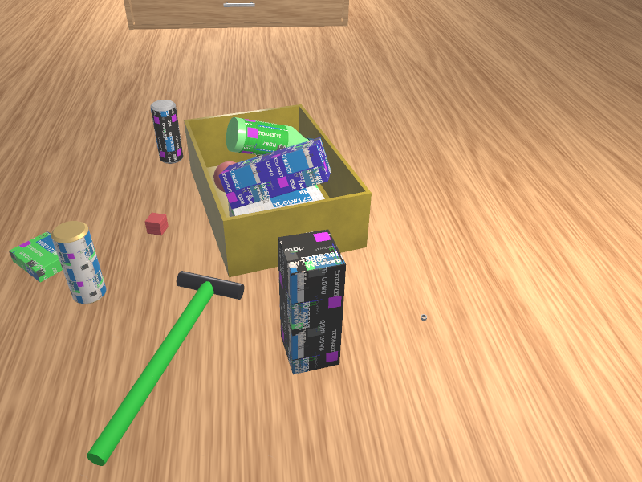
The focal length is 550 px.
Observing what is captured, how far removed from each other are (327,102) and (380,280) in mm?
736

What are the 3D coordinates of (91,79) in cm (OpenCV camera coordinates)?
(-67.0, -47.1, 162.1)

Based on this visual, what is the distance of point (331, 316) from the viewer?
74.4cm

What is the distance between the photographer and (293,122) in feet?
4.09

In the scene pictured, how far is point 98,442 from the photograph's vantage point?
678 millimetres

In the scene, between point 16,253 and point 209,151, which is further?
point 209,151

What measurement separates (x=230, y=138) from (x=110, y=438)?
58.7 cm

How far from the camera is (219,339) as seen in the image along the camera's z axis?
0.85 m

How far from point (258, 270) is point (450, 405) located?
39.7 cm

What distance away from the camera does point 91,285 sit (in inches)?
34.52

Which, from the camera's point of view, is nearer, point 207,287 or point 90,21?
point 207,287

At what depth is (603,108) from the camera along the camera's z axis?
1545 mm

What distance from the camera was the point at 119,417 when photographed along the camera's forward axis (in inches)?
27.79

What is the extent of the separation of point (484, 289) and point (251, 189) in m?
0.44

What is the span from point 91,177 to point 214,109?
1.357 feet

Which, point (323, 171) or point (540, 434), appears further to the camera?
point (323, 171)

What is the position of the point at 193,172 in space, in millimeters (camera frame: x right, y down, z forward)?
(-277, -148, 1199)

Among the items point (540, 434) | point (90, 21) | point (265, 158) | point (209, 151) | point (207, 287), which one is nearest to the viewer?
point (540, 434)

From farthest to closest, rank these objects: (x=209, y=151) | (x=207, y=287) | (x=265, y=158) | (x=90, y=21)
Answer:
(x=90, y=21) > (x=209, y=151) > (x=265, y=158) > (x=207, y=287)

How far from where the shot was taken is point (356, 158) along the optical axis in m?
1.29

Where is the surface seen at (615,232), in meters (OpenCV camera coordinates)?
(0.577, -0.016, 1.085)

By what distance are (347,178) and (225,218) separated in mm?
261

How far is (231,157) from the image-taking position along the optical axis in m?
1.25
